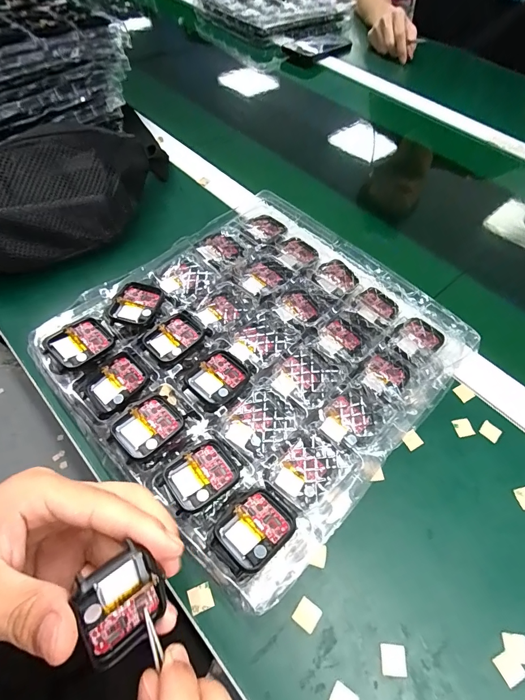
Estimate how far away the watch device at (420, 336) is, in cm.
32.6
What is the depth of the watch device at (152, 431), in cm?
25.6
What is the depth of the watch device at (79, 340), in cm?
29.0
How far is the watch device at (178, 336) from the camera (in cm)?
30.2
